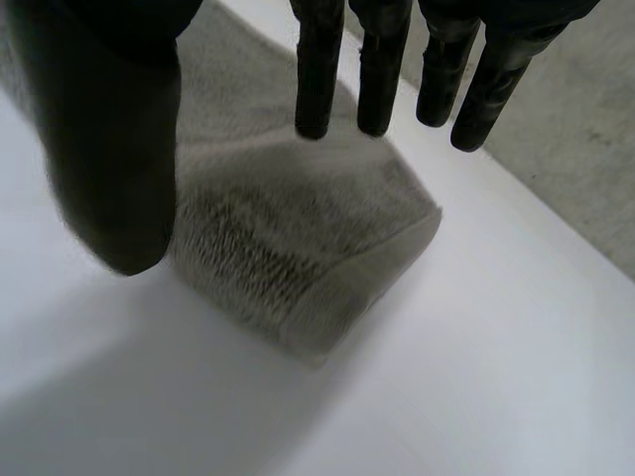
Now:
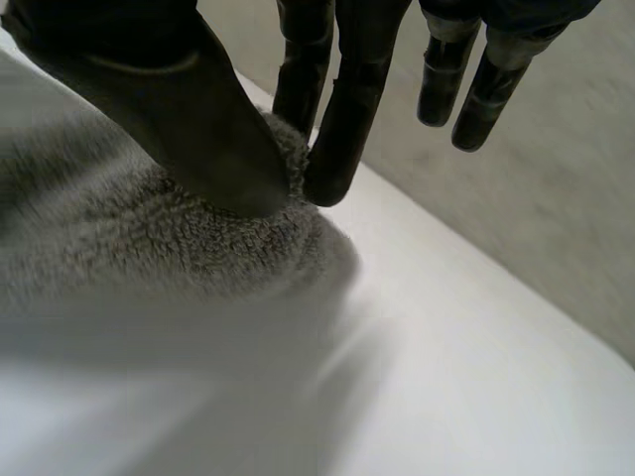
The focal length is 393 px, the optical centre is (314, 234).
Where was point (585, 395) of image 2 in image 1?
[603, 327]
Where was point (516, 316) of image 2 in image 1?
[541, 243]
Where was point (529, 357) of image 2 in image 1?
[548, 283]
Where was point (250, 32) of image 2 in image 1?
out of view
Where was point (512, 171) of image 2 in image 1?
[564, 84]
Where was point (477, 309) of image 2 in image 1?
[499, 230]
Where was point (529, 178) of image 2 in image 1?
[582, 94]
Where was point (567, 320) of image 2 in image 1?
[597, 255]
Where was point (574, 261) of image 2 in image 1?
[619, 192]
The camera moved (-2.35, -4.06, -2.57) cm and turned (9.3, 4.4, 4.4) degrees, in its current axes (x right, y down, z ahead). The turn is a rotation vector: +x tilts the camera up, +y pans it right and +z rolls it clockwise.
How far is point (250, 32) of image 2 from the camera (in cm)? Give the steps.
In image 1: out of view, so can't triangulate
Depth by eye ~ 79.9 cm
